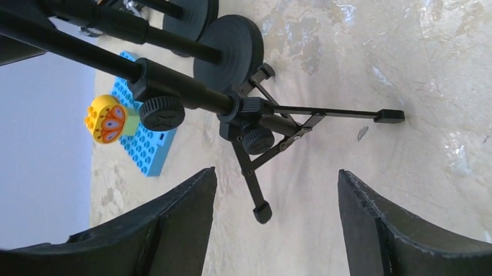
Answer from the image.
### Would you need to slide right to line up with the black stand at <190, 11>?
No.

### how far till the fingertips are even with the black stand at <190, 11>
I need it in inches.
12.1

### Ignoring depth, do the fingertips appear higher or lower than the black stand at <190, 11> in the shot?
Lower.

